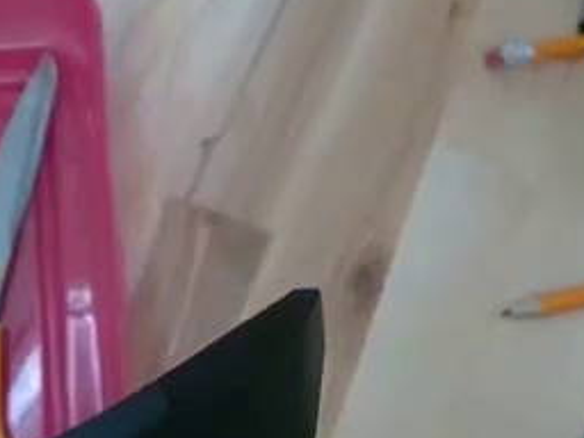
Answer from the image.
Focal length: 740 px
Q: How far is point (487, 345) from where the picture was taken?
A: 10.5 inches
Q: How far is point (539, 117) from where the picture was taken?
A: 11.7 inches
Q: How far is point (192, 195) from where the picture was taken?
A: 10.8 inches
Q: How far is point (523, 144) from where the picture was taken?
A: 11.5 inches
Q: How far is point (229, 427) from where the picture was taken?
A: 2.7 inches
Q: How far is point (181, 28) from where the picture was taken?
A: 11.6 inches
